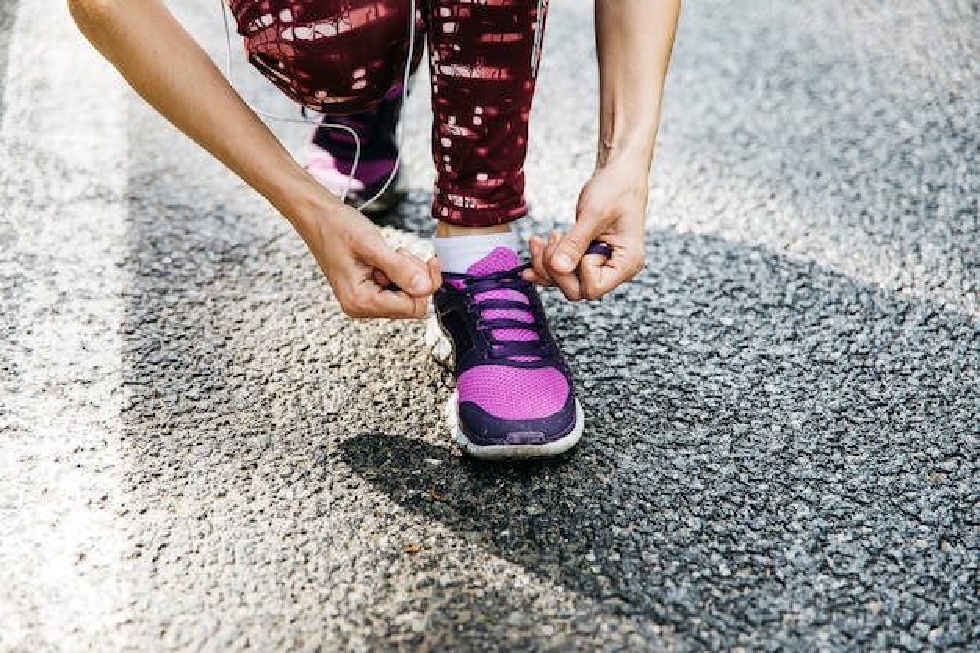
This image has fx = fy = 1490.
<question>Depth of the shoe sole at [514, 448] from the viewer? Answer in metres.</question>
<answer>1.190 metres</answer>
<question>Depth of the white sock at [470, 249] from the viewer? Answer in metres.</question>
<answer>1.268 metres</answer>
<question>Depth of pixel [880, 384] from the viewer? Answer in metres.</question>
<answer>1.301 metres</answer>
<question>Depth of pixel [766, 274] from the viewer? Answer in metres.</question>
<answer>1.446 metres</answer>
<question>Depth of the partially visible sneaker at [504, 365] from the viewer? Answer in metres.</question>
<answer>1.230 metres</answer>
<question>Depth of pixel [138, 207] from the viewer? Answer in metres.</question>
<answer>1.518 metres</answer>
